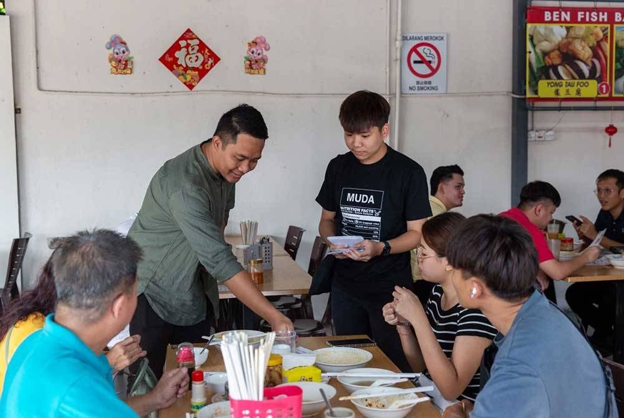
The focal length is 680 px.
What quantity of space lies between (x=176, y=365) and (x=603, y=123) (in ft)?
15.9

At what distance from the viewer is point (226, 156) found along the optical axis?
2.53m

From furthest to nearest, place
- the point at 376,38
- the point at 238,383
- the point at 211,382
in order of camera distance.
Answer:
the point at 376,38
the point at 211,382
the point at 238,383

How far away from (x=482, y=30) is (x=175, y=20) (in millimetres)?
2510

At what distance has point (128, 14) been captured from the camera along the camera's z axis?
5.25m

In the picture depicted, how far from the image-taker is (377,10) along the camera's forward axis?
18.2ft

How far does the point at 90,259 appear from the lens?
1.44m

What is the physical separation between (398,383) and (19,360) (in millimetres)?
1076

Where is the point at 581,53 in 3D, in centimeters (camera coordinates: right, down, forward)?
(223, -128, 564)

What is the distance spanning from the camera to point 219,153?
2547mm

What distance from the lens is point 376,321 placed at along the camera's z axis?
2842 millimetres

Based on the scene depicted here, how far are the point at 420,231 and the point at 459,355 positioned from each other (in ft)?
2.96

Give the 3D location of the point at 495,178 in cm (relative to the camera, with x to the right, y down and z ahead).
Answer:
(157, -26, 583)

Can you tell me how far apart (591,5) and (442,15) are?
1.26m

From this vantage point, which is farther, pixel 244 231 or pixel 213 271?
pixel 244 231

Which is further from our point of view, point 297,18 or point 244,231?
point 297,18

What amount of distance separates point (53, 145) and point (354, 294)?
3264 millimetres

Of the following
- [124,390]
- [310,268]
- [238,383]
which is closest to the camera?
[238,383]

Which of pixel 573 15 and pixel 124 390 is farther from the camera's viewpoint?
pixel 573 15

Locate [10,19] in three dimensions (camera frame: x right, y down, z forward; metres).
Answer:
(-2.23, -1.41, 5.05)

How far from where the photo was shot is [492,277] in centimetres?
158

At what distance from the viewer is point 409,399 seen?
6.05ft

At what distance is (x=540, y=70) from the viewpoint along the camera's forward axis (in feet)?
18.4
